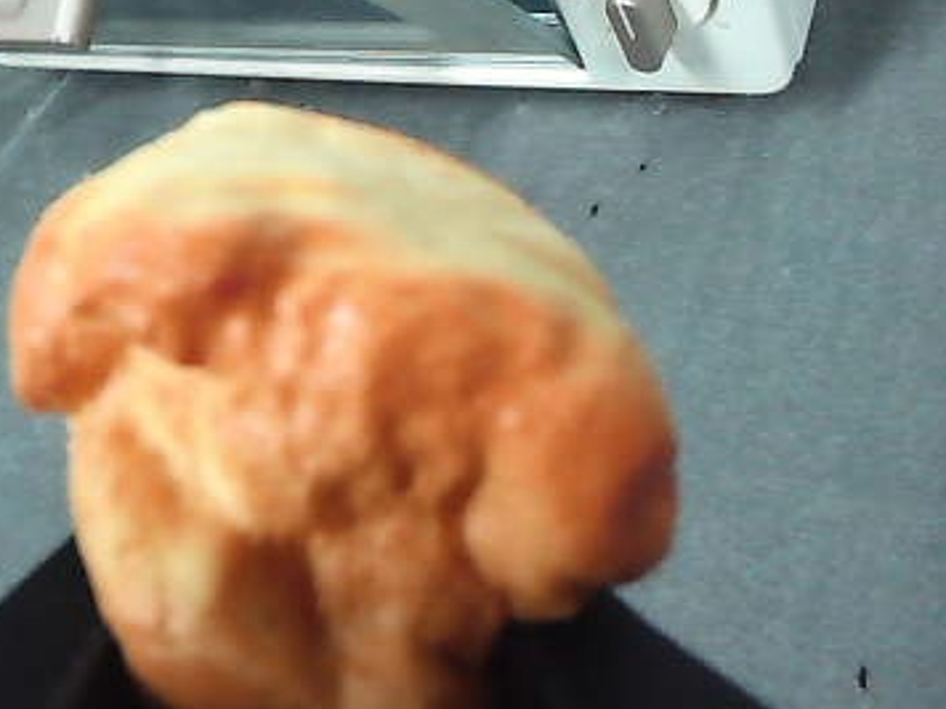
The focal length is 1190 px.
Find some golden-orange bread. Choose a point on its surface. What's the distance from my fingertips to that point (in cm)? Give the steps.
Where the fingertips would meet: at (309, 482), depth ~ 12.3 cm
Golden-orange bread: at (365, 399), depth ~ 7.6 cm
Forward = object depth - fingertip depth = 7.6 - 12.3 = -4.7 cm
Right of the fingertips ~ 0.3 cm
Down from the fingertips ~ -1.7 cm
Total distance = sqrt(forward**2 + right**2 + down**2) = sqrt((-4.7)**2 + 0.3**2 + (-1.7)**2) = 5.0 cm
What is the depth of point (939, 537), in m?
0.307
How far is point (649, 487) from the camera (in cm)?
7.9
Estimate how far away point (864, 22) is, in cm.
39.8
